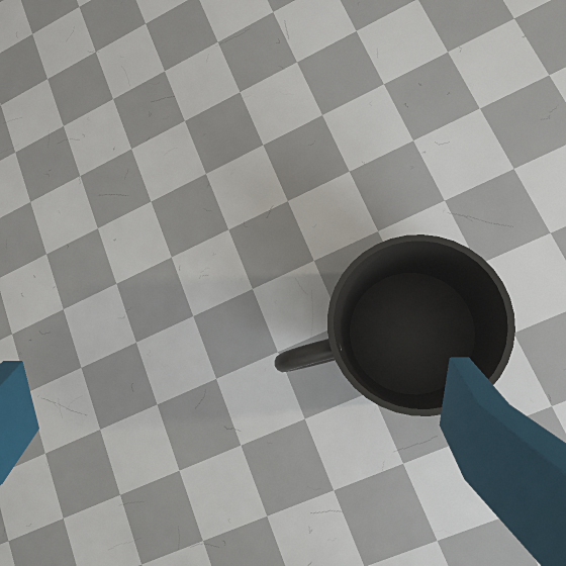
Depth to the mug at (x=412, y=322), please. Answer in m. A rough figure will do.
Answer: 0.31 metres
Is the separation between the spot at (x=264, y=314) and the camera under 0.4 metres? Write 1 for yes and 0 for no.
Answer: 1
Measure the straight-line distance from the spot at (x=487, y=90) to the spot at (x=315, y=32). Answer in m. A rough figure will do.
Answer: 0.13 metres
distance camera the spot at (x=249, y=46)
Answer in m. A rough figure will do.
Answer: 0.37 metres
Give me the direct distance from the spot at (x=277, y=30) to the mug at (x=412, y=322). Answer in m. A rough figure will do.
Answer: 0.23 metres
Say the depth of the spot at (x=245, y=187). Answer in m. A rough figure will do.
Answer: 0.35 metres
